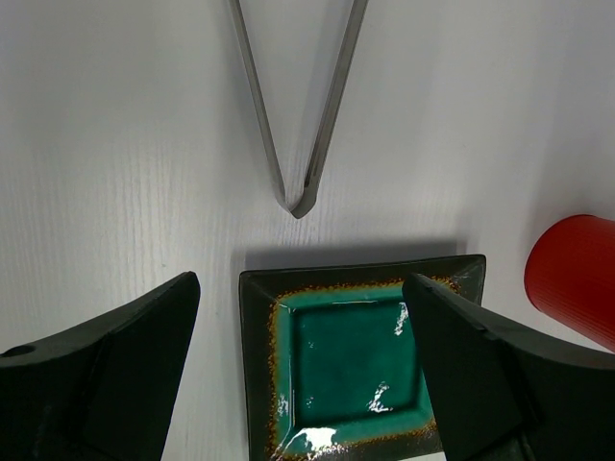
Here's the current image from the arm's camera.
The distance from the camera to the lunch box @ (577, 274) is 30.4 centimeters.
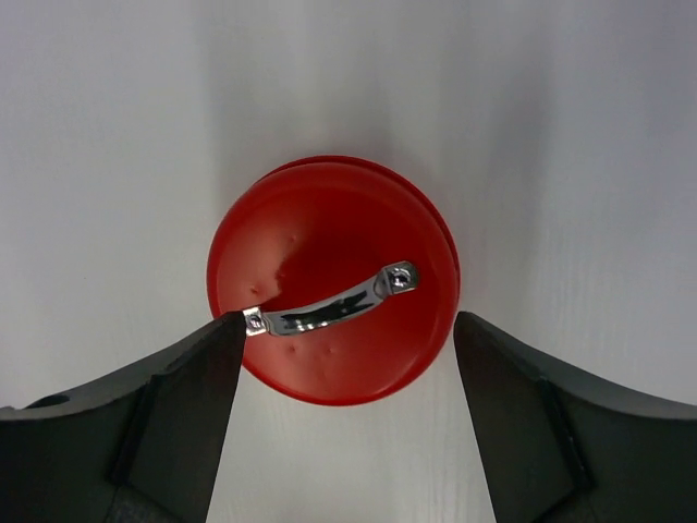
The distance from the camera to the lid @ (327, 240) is 16.3 centimeters.
